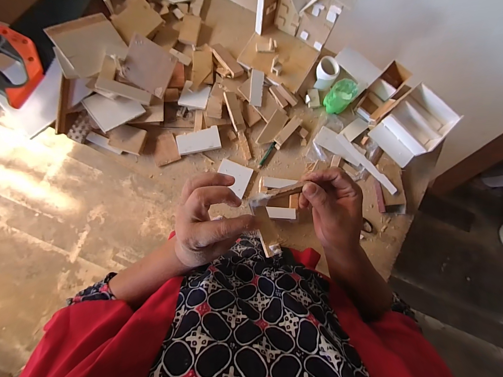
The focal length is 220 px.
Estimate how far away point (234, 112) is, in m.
0.54
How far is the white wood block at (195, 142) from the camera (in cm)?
54.7
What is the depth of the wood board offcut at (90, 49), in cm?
51.2
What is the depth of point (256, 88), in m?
0.56
